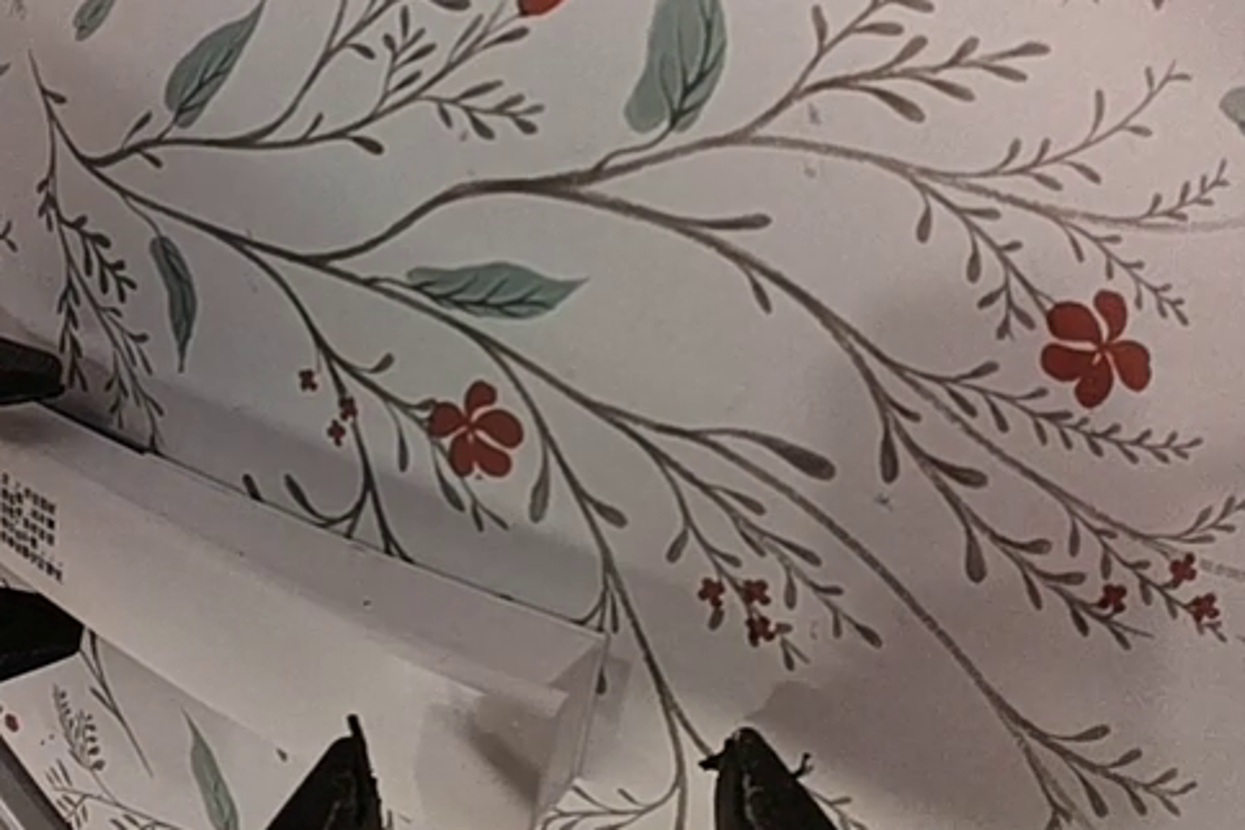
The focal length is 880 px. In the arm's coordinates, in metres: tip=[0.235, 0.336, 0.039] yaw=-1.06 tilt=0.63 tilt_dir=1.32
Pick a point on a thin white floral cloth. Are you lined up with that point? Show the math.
Thin white floral cloth: at (720, 179)
Going straight down, the gripper lands at: (570, 746)
Error right in the picture ≈ 0.012 m
Error up in the picture ≈ 0.070 m
Picture right, in the arm's axes = (cos(yaw), sin(yaw)) = (cos(-1.06), sin(-1.06)) = (0.489, -0.872)
Picture up, in the arm's axes = (-sin(yaw), cos(yaw)) = (0.872, 0.489)
Move = error right × picture right + error up × picture up = 0.012 × (0.489, -0.872) + 0.070 × (0.872, 0.489) = (0.067, 0.024) m
New position = tip + move = (0.235, 0.336) + (0.067, 0.024) = (0.302, 0.360) m
Length of the move = √(0.067² + 0.024²) = 0.071 m
Lined up (within 0.02 m)? 0.071 ≥ 0.02, so no
